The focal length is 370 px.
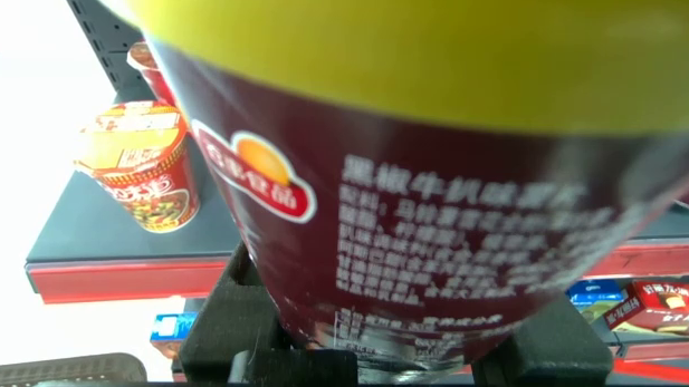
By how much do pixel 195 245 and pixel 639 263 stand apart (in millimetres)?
455

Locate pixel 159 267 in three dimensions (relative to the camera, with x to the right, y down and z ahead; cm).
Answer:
(-17.1, 6.8, 34.2)

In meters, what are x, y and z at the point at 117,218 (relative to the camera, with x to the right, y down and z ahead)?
(-0.223, 0.024, 0.364)

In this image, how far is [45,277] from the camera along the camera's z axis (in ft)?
1.102

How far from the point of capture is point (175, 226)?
1.176 ft

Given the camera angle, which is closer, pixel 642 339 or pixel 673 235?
pixel 673 235

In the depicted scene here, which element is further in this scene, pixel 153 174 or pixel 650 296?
pixel 650 296

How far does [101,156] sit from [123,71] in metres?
0.267

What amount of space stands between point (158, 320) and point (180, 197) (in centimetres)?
38.2

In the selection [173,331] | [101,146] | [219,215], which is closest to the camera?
[101,146]

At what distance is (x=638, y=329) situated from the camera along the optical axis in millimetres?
658

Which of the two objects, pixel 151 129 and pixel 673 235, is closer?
pixel 151 129

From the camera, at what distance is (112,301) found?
1.163 ft

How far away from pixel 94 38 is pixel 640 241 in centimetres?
66.6

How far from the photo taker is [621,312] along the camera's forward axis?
640 mm

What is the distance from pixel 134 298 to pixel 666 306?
2.502ft

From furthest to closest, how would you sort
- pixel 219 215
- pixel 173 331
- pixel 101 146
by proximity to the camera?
1. pixel 173 331
2. pixel 219 215
3. pixel 101 146

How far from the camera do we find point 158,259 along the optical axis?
1.127 feet

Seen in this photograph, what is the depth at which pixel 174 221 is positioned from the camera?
0.352 meters

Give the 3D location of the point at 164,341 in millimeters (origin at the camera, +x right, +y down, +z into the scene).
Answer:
(-292, 241, 599)

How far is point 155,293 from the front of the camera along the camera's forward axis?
355 mm

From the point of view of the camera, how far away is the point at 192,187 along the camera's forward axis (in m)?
0.350
